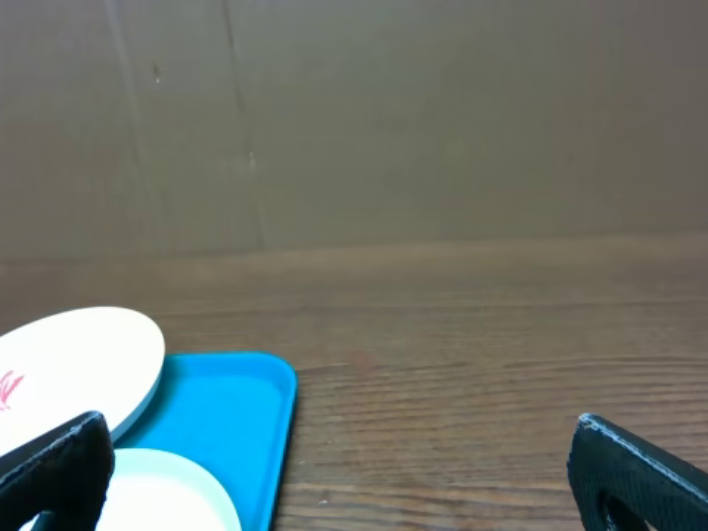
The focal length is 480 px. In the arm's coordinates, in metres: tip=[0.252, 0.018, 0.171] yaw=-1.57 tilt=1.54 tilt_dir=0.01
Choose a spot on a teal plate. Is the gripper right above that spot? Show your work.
Teal plate: pixel (165, 494)
Going straight down, the gripper lands: below the image
Error right in the image ≈ -0.124 m
Error up in the image ≈ 0.129 m
Image right, in the arm's axes = (cos(yaw), sin(yaw)) = (cos(-1.57), sin(-1.57)) = (0.001, -1.000)
Image up, in the arm's axes = (-sin(yaw), cos(yaw)) = (1.000, 0.001)
Move = error right * image right + error up * image up = -0.124 * (0.001, -1.000) + 0.129 * (1.000, 0.001) = (0.129, 0.124) m
New position = tip + move = (0.252, 0.018) + (0.129, 0.124) = (0.381, 0.142) m
Length of the move = sqrt(0.129^2 + 0.124^2) = 0.179 m
Lined up (within 0.02 m)? 0.179 >= 0.02, so no
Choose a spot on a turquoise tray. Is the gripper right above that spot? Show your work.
Turquoise tray: pixel (239, 385)
Going straight down, the gripper lands: below the image
Error right in the image ≈ -0.100 m
Error up in the image ≈ 0.236 m
Image right, in the arm's axes = (cos(yaw), sin(yaw)) = (cos(-1.57), sin(-1.57)) = (0.001, -1.000)
Image up, in the arm's axes = (-sin(yaw), cos(yaw)) = (1.000, 0.001)
Move = error right * image right + error up * image up = -0.100 * (0.001, -1.000) + 0.236 * (1.000, 0.001) = (0.236, 0.100) m
New position = tip + move = (0.252, 0.018) + (0.236, 0.100) = (0.488, 0.118) m
Length of the move = sqrt(0.236^2 + 0.100^2) = 0.256 m
Lined up (within 0.02 m)? 0.256 >= 0.02, so no
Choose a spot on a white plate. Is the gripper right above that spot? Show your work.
White plate: pixel (33, 391)
Going straight down, the gripper lands: below the image
Error right in the image ≈ -0.274 m
Error up in the image ≈ 0.235 m
Image right, in the arm's axes = (cos(yaw), sin(yaw)) = (cos(-1.57), sin(-1.57)) = (0.001, -1.000)
Image up, in the arm's axes = (-sin(yaw), cos(yaw)) = (1.000, 0.001)
Move = error right * image right + error up * image up = -0.274 * (0.001, -1.000) + 0.235 * (1.000, 0.001) = (0.235, 0.274) m
New position = tip + move = (0.252, 0.018) + (0.235, 0.274) = (0.487, 0.292) m
Length of the move = sqrt(0.235^2 + 0.274^2) = 0.361 m
Lined up (within 0.02 m)? 0.361 >= 0.02, so no
